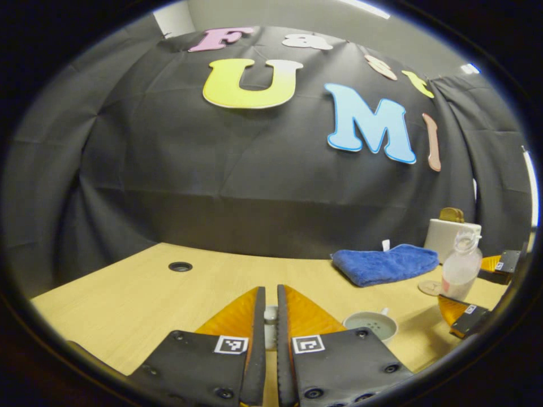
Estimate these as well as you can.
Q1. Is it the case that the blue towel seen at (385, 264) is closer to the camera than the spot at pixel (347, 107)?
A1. Yes.

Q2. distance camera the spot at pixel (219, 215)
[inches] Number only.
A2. 19.9

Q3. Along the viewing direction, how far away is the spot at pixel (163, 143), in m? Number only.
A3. 0.474

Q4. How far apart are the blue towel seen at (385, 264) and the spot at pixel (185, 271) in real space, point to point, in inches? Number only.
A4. 20.1

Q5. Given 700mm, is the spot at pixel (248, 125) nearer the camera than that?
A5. Yes.

